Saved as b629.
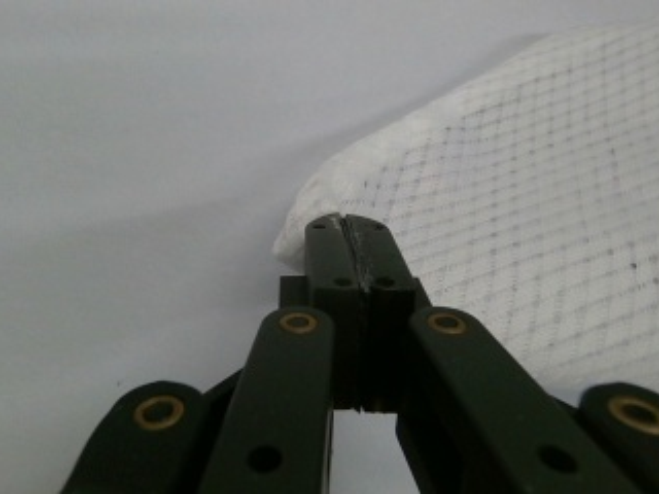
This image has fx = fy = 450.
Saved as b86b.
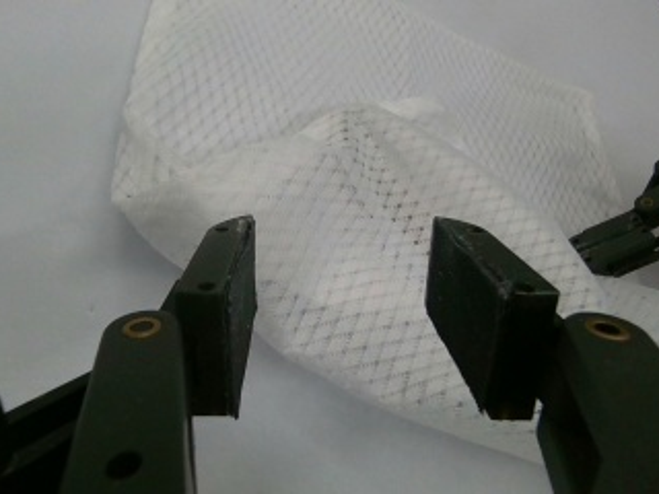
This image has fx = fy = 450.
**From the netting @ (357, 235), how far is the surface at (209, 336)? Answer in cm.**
11.8 cm

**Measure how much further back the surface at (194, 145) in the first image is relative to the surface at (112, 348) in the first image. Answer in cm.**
2.9 cm

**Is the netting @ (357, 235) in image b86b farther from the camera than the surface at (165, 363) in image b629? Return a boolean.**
True

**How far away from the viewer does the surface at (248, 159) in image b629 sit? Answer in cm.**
15.7 cm

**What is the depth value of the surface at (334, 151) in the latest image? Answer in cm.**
19.7 cm

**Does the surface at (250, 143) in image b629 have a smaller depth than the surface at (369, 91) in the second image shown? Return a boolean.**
True

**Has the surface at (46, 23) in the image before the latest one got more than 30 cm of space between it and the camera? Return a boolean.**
False

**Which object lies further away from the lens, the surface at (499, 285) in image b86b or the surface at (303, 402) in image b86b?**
The surface at (303, 402) in image b86b

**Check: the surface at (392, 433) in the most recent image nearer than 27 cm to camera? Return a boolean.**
True

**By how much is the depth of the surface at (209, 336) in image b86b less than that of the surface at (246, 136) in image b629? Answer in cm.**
8.4 cm

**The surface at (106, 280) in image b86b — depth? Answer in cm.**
14.9 cm

